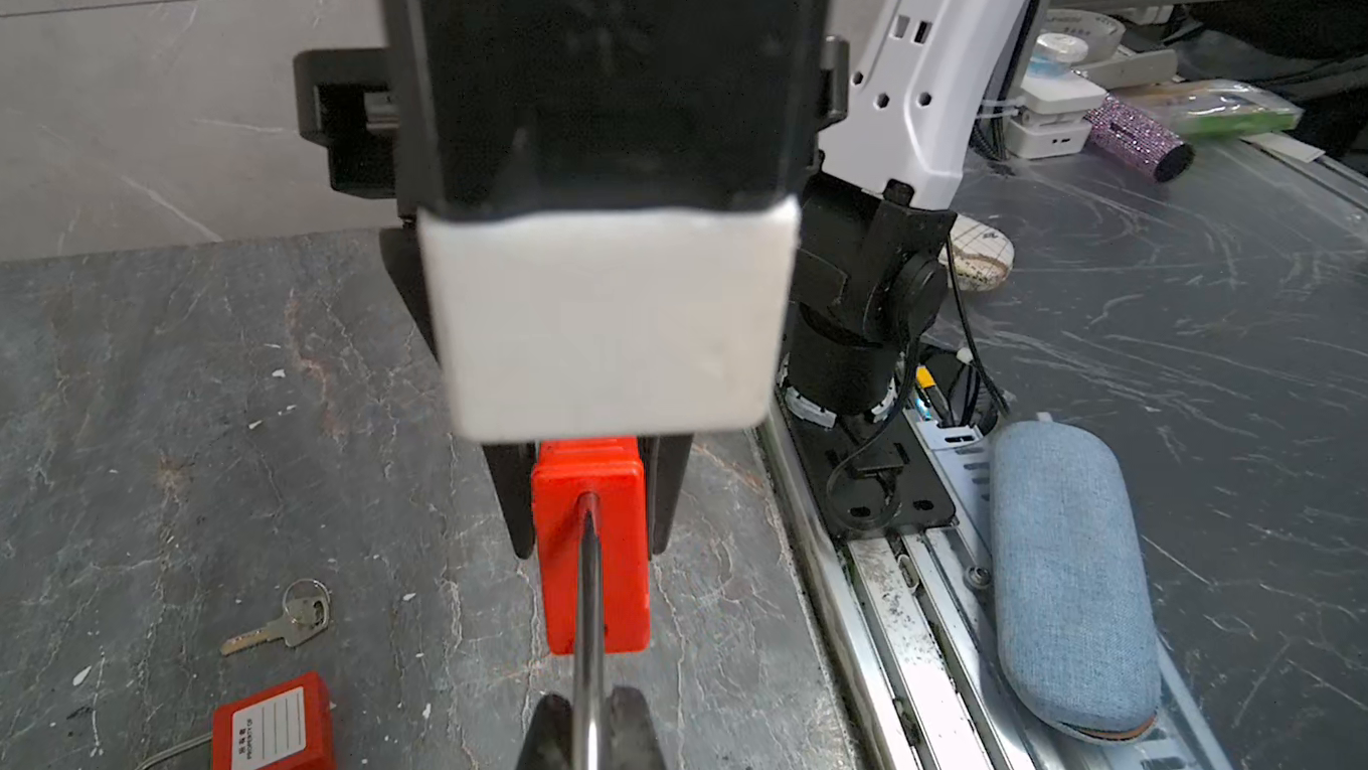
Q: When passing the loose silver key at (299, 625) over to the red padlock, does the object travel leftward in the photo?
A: No.
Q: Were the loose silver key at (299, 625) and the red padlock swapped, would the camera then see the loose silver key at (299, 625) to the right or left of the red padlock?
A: Right.
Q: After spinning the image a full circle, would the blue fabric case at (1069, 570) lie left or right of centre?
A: Right.
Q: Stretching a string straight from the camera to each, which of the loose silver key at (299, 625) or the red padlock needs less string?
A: The red padlock.
